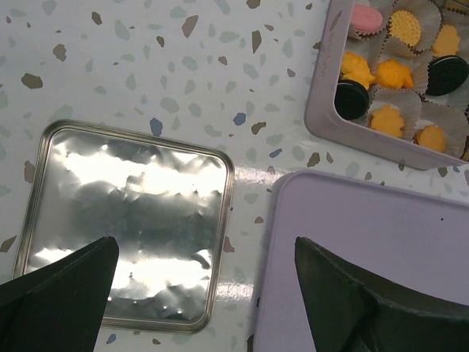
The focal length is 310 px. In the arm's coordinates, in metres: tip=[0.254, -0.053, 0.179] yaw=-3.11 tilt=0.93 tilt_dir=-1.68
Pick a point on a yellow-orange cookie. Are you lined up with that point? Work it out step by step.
Yellow-orange cookie: at (404, 25)
Where the gripper would land if it went straight down: (181, 227)
Error right in the image ≈ 0.256 m
Error up in the image ≈ 0.234 m
Image right, in the arm's axes = (cos(yaw), sin(yaw)) = (cos(-3.11), sin(-3.11)) = (-1.000, -0.032)
Image up, in the arm's axes = (-sin(yaw), cos(yaw)) = (0.032, -1.000)
Move = error right × image right + error up × image up = 0.256 × (-1.000, -0.032) + 0.234 × (0.032, -1.000) = (-0.249, -0.242) m
Goal = tip + move = (0.254, -0.053) + (-0.249, -0.242) = (0.005, -0.295) m
Distance to move = √((-0.249)² + (-0.242)²) = 0.347 m
Lined up (within 0.02 m)? 0.347 ≥ 0.02, so no
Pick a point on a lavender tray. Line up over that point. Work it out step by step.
Lavender tray: at (403, 236)
Where the gripper would land if it went straight down: (181, 227)
Error right in the image ≈ 0.262 m
Error up in the image ≈ -0.012 m
Image right, in the arm's axes = (cos(yaw), sin(yaw)) = (cos(-3.11), sin(-3.11)) = (-1.000, -0.032)
Image up, in the arm's axes = (-sin(yaw), cos(yaw)) = (0.032, -1.000)
Move = error right × image right + error up × image up = 0.262 × (-1.000, -0.032) + (-0.012) × (0.032, -1.000) = (-0.262, 0.004) m
Goal = tip + move = (0.254, -0.053) + (-0.262, 0.004) = (-0.008, -0.049) m
Distance to move = √((-0.262)² + 0.004²) = 0.262 m
Lined up before moving (within 0.02 m)? 0.262 ≥ 0.02, so no
